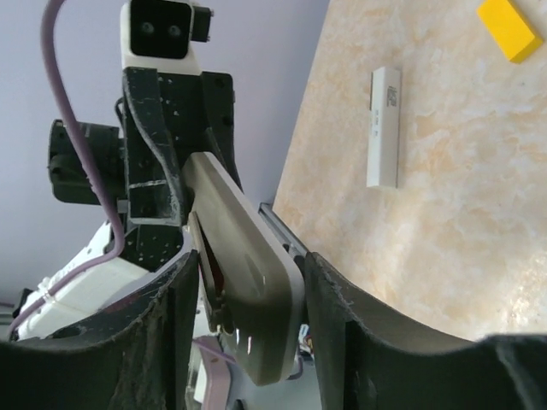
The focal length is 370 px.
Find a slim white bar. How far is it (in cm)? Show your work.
Position in the image: (385, 128)
Endpoints: (381, 186), (386, 66)
Size in pixels = √((386 - 381)² + (186 - 66)²) = 120 px
Real size ≈ 15.1 cm
Distance from the camera = focal length × real size / size in pixels = 370 × 15.1 / 120 = 46.6 cm
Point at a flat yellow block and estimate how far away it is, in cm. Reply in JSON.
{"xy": [509, 29], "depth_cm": 32.7}
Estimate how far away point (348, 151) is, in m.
0.554
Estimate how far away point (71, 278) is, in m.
0.390
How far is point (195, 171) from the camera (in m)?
0.193
